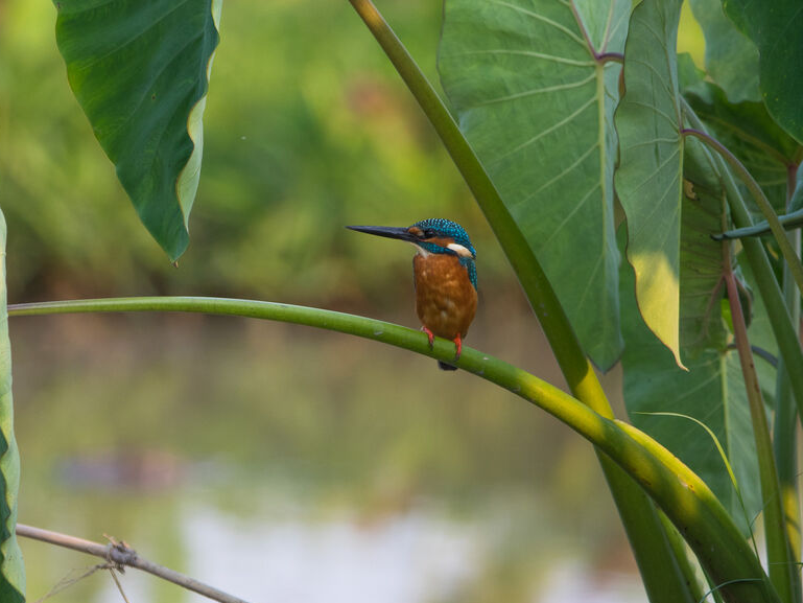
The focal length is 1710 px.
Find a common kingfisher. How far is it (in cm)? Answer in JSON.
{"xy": [440, 277], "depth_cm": 120.5}
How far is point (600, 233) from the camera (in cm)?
134.6
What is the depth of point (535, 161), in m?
1.376
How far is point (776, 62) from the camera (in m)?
1.190
